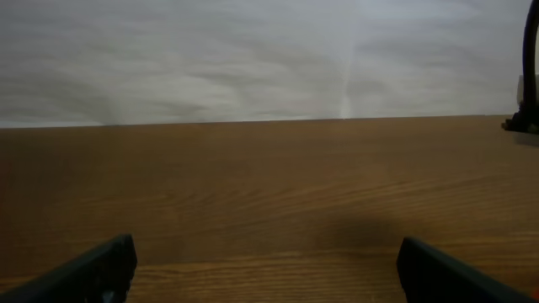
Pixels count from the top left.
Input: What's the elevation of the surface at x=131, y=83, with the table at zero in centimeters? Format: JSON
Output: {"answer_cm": 9.3}
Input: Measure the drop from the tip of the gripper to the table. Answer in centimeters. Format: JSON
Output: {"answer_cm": 17.4}
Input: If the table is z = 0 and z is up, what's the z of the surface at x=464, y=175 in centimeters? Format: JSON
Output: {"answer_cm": 0.0}
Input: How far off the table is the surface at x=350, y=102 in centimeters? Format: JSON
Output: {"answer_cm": 4.2}
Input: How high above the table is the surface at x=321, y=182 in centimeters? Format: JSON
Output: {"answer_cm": 0.0}
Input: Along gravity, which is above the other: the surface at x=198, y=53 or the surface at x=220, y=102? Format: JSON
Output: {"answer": "surface at x=198, y=53"}
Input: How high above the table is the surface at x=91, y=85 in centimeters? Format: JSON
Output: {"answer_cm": 9.1}
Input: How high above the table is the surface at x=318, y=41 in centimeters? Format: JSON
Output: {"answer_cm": 17.7}
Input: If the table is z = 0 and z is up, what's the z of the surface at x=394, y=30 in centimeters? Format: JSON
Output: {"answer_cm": 20.0}
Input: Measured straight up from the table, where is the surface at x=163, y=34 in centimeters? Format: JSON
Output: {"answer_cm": 18.8}
